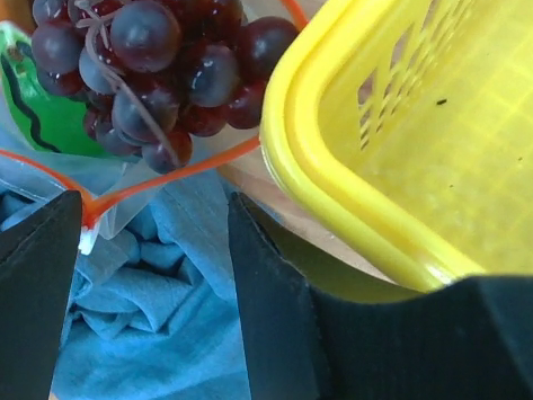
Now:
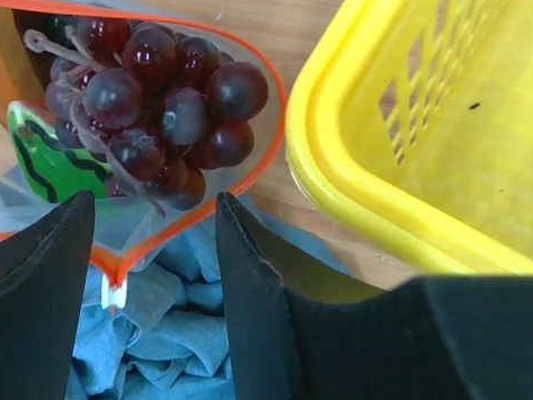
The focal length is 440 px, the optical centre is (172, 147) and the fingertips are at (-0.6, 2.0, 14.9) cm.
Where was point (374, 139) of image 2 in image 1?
[344, 122]
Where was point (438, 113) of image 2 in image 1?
[407, 104]
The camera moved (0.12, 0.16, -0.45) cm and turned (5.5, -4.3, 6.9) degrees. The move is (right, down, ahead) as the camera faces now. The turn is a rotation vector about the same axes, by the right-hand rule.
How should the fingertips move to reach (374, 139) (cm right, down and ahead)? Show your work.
Same point in image 1: (344, 122)
Lens distortion: small
Without the rotation = (344, 122) rotated by (-5.5, 4.3, -6.9) degrees = (381, 141)
Parallax in x = 381 - 374 = 7 px, too small to triangulate
Estimated depth ~ 15.2 cm
Right of the camera = (x - centre x) * depth / focal length = (374 - 172) * 15.2 / 440 = 7.0 cm
Down from the camera = (y - centre y) * depth / focal length = (139 - 147) * 15.2 / 440 = -0.3 cm
From the fingertips = (right, down, depth) - fingertips = (7.0, -0.3, 15.2) - (-0.6, 2.0, 14.9) = (7.6, -2.3, 0.3) cm
Would closing now pinch that exact spot? no
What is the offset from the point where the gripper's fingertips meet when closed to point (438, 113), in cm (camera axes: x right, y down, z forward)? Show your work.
Same point in image 1: (407, 104)
Lens distortion: small
Without the rotation = (407, 104) rotated by (-5.5, 4.3, -6.9) degrees = (444, 114)
Parallax in x = 444 - 438 = 6 px, too small to triangulate
Estimated depth ~ 29.0 cm
Right of the camera ~ 17.8 cm
Down from the camera ~ -2.3 cm
From the fingertips = (right, down, depth) - fingertips = (17.8, -2.3, 29.0) - (-0.6, 2.0, 14.9) = (18.4, -4.3, 14.1) cm
Would closing now pinch that exact spot? no
